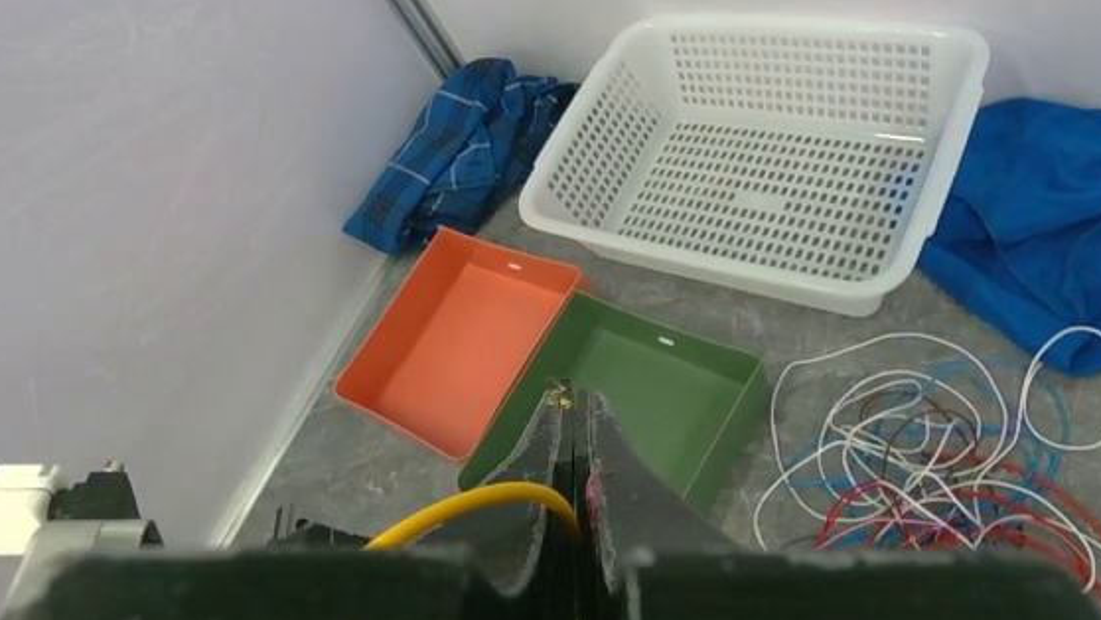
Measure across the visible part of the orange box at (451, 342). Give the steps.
Real size ≈ 20.6 cm
Edges: (397, 428), (510, 250)
Size in pixels = √((510 - 397)² + (428 - 250)²) = 211 px
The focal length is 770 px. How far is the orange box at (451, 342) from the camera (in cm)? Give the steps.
Depth = focal length × real size / size in pixels = 770 × 20.6 / 211 = 75.2 cm
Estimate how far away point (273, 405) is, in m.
0.872
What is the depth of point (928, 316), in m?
0.612
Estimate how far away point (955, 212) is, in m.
0.624
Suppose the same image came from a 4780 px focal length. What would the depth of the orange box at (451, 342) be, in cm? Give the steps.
Depth = focal length × real size / size in pixels = 4780 × 20.6 / 211 = 466.7 cm
